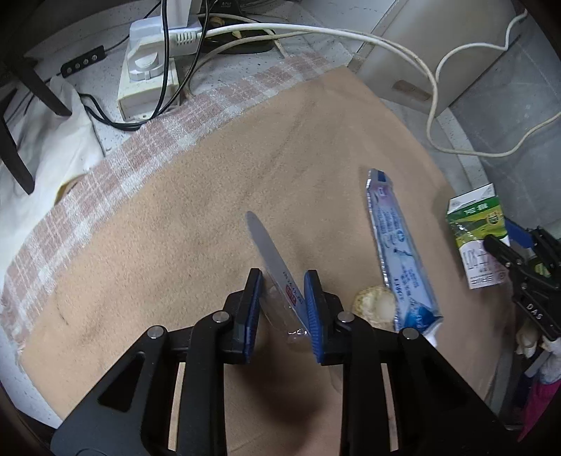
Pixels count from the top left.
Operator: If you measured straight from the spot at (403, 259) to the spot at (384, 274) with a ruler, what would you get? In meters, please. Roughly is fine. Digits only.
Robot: 0.03
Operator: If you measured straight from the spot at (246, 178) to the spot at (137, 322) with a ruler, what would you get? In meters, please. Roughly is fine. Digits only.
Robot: 0.12
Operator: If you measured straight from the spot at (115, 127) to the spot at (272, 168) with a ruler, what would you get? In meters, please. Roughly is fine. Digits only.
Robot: 0.14
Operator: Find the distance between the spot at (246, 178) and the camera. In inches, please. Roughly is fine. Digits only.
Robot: 6
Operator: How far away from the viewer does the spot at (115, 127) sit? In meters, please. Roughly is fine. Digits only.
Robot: 0.13
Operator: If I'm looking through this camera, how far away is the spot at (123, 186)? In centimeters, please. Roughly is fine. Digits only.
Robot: 12
